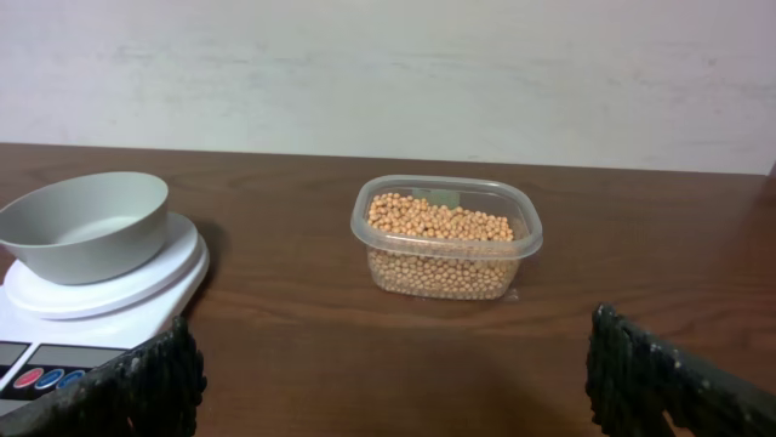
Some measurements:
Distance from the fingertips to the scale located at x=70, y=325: 12.0 in.
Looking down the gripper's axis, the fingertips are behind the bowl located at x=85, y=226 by 9.8 in.
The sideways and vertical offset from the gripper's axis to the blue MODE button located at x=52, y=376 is 8.6 in left and 5.2 in down.
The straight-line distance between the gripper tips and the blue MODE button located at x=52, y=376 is 11.1 in.
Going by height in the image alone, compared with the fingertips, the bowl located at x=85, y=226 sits higher.
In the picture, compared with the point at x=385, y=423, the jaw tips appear higher.
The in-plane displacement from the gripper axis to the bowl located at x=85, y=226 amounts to 10.9 in left and 3.4 in down.
